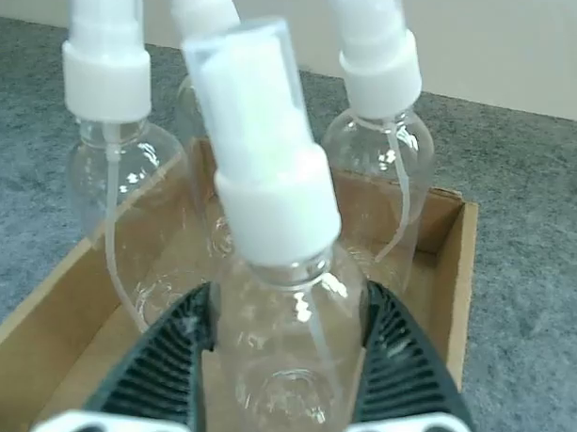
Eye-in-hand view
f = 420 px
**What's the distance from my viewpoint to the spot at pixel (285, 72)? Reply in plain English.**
Somewhere near 7.4 cm.

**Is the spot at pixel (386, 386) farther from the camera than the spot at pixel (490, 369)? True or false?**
False.

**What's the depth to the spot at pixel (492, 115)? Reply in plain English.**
Maybe 31.6 cm.

